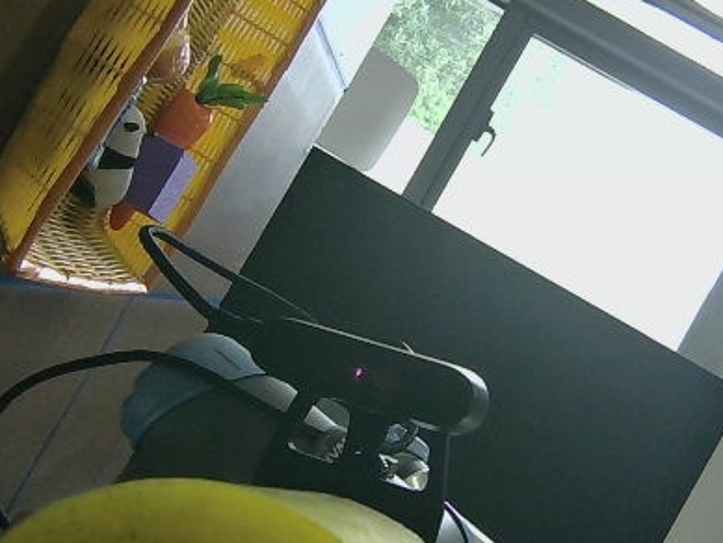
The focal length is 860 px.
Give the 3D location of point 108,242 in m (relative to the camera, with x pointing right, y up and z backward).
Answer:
(-0.232, 0.026, -0.819)

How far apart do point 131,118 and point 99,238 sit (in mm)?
181

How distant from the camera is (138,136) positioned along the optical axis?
0.667 meters

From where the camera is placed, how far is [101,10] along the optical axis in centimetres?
61.3

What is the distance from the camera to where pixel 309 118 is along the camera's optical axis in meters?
1.323

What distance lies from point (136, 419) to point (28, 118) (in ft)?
0.758

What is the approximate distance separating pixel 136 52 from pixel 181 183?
187 mm

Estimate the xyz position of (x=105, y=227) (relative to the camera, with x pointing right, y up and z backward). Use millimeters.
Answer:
(-236, 40, -820)

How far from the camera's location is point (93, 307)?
0.935 m

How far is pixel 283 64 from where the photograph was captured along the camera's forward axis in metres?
0.871

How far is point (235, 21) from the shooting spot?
0.845m

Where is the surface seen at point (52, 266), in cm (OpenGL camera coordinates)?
(-22.4, 0.3, -65.2)

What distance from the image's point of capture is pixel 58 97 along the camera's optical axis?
60.5cm

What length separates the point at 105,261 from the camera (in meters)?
0.784

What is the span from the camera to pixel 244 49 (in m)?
0.851
